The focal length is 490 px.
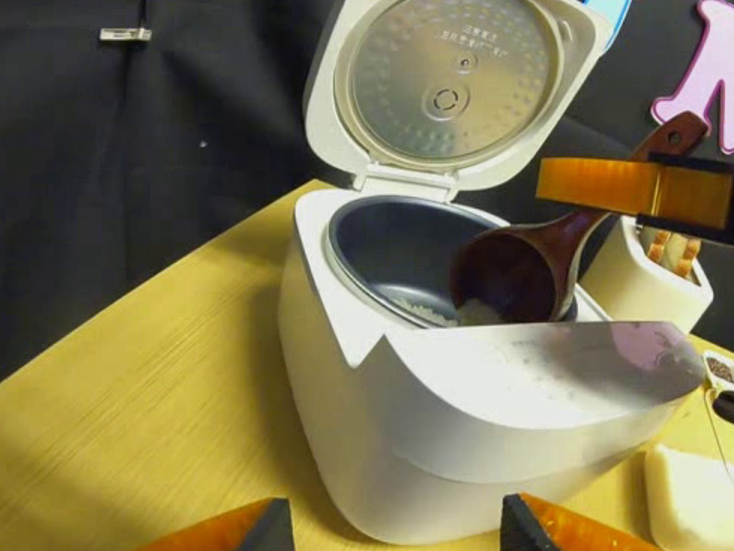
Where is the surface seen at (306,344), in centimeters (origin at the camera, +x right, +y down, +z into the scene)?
(-3.9, 5.1, 30.7)

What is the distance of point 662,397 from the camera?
21.2 cm

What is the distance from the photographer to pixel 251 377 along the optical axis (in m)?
0.392

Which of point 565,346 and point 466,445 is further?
point 565,346

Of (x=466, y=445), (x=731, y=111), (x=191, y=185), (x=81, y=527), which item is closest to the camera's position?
(x=466, y=445)

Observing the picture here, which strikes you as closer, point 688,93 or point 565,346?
point 565,346

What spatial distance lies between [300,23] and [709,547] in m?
0.951

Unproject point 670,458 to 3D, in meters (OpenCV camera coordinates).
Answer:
(0.300, 0.206, 0.375)

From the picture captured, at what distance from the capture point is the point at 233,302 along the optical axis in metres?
0.477

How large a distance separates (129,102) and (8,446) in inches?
28.34

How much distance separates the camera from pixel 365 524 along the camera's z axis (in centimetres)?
25.3

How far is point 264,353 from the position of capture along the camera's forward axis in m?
0.422

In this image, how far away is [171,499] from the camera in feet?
0.878

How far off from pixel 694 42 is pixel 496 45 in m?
0.510

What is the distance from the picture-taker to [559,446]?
7.60 inches

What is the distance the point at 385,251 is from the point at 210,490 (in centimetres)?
27.6

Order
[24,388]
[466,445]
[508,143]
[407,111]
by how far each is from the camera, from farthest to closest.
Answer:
1. [508,143]
2. [407,111]
3. [24,388]
4. [466,445]

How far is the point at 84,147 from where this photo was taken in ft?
2.311

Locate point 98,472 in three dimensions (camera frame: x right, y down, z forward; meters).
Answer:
(-0.185, 0.149, 0.264)

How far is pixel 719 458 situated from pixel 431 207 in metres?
0.490

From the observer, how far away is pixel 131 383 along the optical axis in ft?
1.131

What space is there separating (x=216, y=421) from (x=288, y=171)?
60.4 cm

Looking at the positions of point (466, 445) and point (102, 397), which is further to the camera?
point (102, 397)
